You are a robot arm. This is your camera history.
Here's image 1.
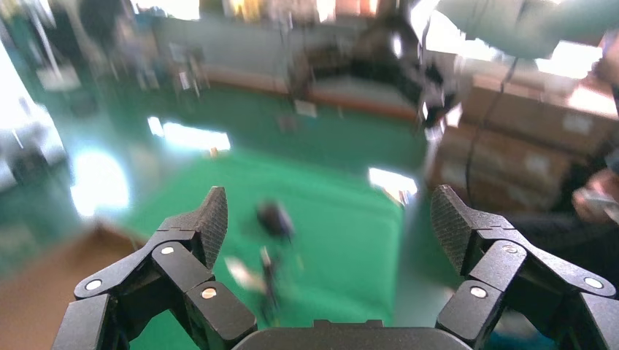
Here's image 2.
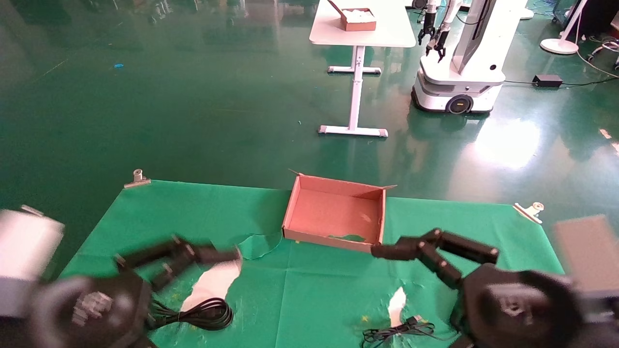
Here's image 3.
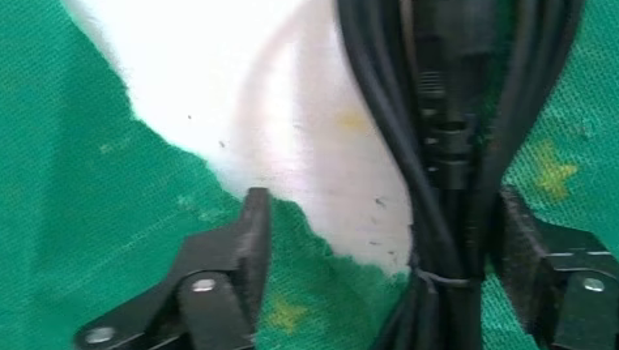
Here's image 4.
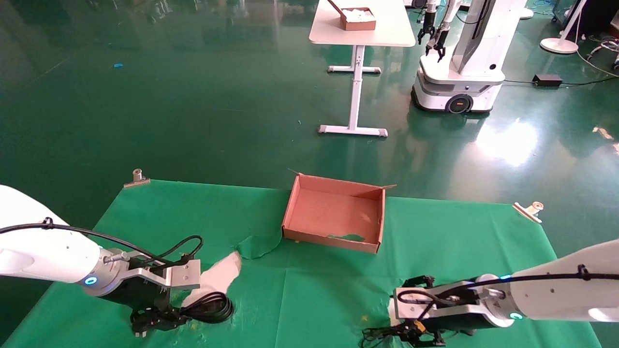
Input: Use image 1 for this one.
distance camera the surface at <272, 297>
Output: About 20.2 inches.
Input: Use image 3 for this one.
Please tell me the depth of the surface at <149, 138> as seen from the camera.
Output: The surface at <149, 138> sits about 7.4 inches away.
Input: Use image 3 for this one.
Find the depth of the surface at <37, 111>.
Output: 7.6 inches.
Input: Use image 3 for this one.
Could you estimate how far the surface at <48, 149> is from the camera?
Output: The camera is 7.7 inches from the surface at <48, 149>.
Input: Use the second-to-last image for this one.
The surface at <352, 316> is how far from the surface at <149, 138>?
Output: Straight line: 3.5 inches.
